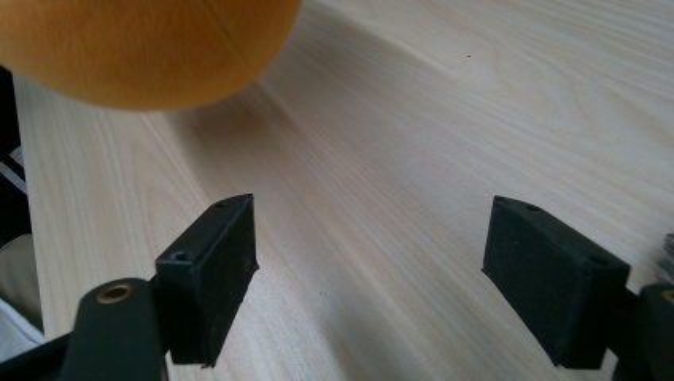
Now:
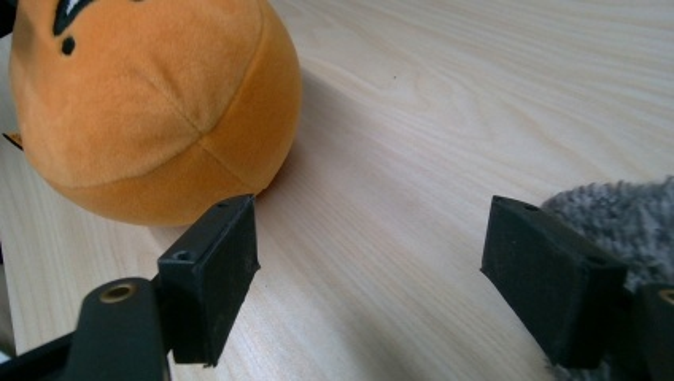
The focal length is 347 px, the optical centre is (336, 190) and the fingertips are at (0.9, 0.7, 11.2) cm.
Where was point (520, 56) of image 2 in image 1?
[629, 35]
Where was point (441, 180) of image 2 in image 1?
[530, 181]
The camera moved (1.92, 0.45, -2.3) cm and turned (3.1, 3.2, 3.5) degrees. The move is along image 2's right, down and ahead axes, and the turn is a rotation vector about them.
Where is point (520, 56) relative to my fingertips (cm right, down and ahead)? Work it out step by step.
Same point in image 1: (629, 35)
Lens distortion: small
Without the rotation = (629, 35) rotated by (-3.1, -3.2, -3.5) degrees = (583, 47)
Parallax in x = 583 - 520 = 63 px
Pixels from centre = 583 - 336 = 247 px
Depth = (focal length · move right - pixels from centre · move ahead) / parallax = (347 · 1.92 - 247 · (-2.3)) / 63 = (666.24 - (-568.1)) / 63 = 1234.34 / 63 = 19.6 cm
Right of the camera = (x - centre x) · depth / focal length = (520 - 336) · 19.6 / 347 = 10.4 cm
Down from the camera = (y - centre y) · depth / focal length = (56 - 190) · 19.6 / 347 = -7.6 cm
Offset = (right, down, depth) - fingertips = (10.4, -7.6, 19.6) - (0.9, 0.7, 11.2) = (9.5, -8.3, 8.4) cm
Is that point where the fingertips would close? no
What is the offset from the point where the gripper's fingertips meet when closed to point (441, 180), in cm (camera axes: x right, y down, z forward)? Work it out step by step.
Same point in image 1: (530, 181)
Lens distortion: small
Without the rotation = (530, 181) rotated by (-3.1, -3.2, -3.5) degrees = (505, 189)
Parallax in x = 505 - 441 = 64 px
Pixels from centre = 505 - 336 = 169 px
Depth = (focal length · move right - pixels from centre · move ahead) / parallax = (347 · 1.92 - 169 · (-2.3)) / 64 = (666.24 - (-388.7)) / 64 = 1054.94 / 64 = 16.5 cm
Right of the camera = (x - centre x) · depth / focal length = (441 - 336) · 16.5 / 347 = 5.0 cm
Down from the camera = (y - centre y) · depth / focal length = (180 - 190) · 16.5 / 347 = -0.5 cm
Offset = (right, down, depth) - fingertips = (5.0, -0.5, 16.5) - (0.9, 0.7, 11.2) = (4.1, -1.2, 5.3) cm
Is that point where the fingertips would close? no
